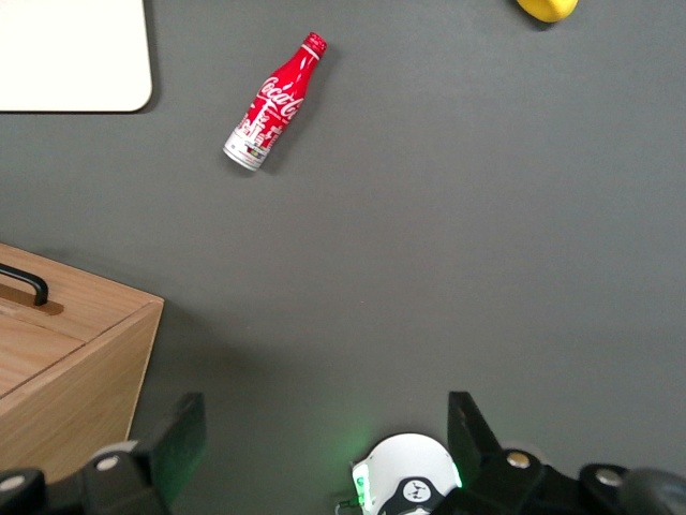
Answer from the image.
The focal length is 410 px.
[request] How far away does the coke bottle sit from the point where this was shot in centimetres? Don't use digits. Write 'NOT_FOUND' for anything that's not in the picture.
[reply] fifty-one centimetres
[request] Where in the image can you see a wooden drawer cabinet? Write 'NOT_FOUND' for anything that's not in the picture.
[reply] (x=54, y=343)
